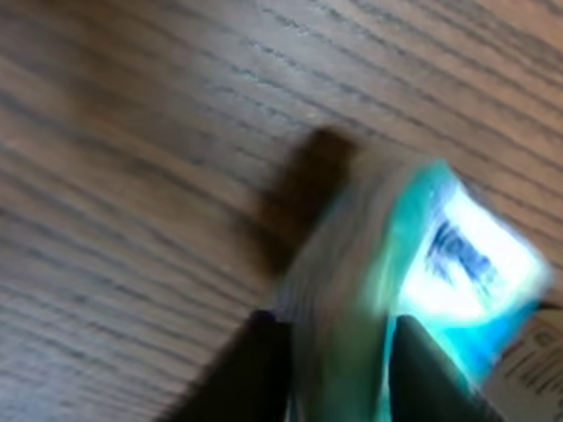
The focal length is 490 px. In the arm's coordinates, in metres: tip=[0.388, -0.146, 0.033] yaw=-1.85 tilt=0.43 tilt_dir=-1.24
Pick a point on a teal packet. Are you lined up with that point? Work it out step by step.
Teal packet: pixel (412, 252)
Spot straight below the gripper: (329, 339)
Offset right in the picture ≈ 0.016 m
Offset up in the picture ≈ 0.017 m
Picture right, in the arm's axes = (cos(yaw), sin(yaw)) = (cos(-1.85), sin(-1.85)) = (-0.276, -0.961)
Picture up, in the arm's axes = (-sin(yaw), cos(yaw)) = (0.961, -0.276)
Move = offset right * picture right + offset up * picture up = 0.016 * (-0.276, -0.961) + 0.017 * (0.961, -0.276) = (0.012, -0.020) m
New position = tip + move = (0.388, -0.146) + (0.012, -0.020) = (0.400, -0.166) m
Distance to move = sqrt(0.012^2 + (-0.020)^2) = 0.023 m
Lined up (within 0.02 m)? 0.023 >= 0.02, so no
